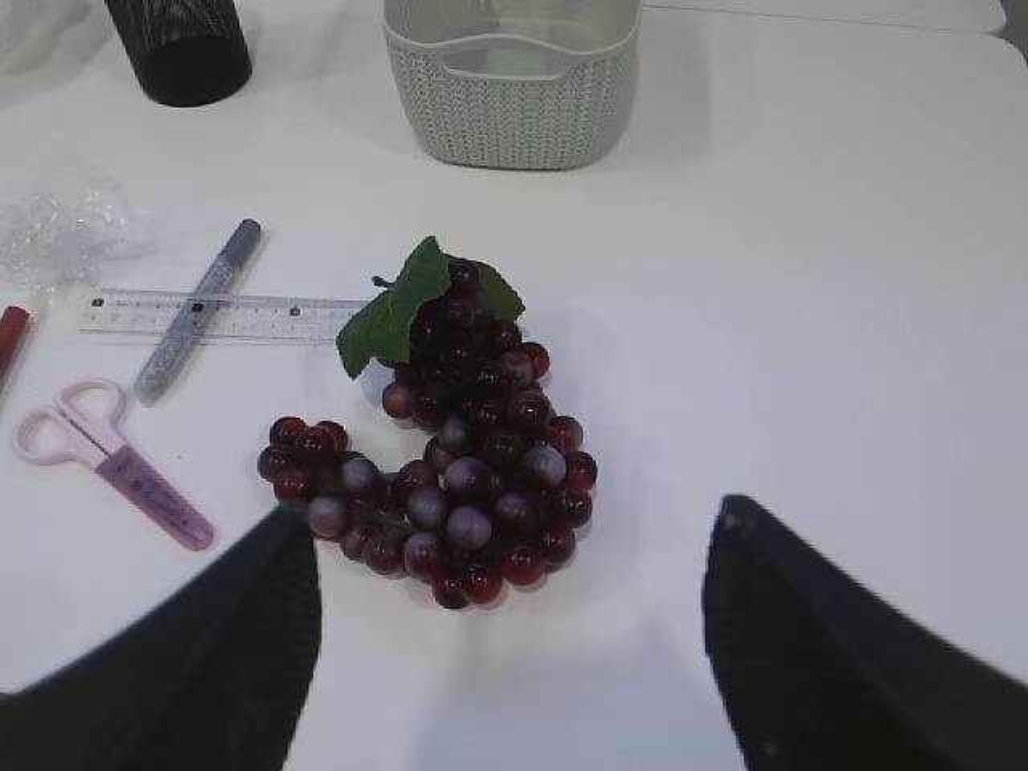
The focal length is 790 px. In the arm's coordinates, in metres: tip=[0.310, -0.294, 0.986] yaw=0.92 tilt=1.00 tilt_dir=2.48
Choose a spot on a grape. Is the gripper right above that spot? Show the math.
Grape: pixel (465, 444)
Spot straight below the gripper: (489, 731)
Error right in the picture ≈ -0.012 m
Error up in the picture ≈ 0.112 m
Picture right, in the arm's axes = (cos(yaw), sin(yaw)) = (cos(0.92), sin(0.92)) = (0.606, 0.796)
Picture up, in the arm's axes = (-sin(yaw), cos(yaw)) = (-0.796, 0.606)
Move = error right * picture right + error up * picture up = -0.012 * (0.606, 0.796) + 0.112 * (-0.796, 0.606) = (-0.096, 0.058) m
Target = tip + move = (0.310, -0.294) + (-0.096, 0.058) = (0.214, -0.236) m
Length of the move = sqrt((-0.096)^2 + 0.058^2) = 0.112 m
Lined up (within 0.02 m)? 0.112 >= 0.02, so no
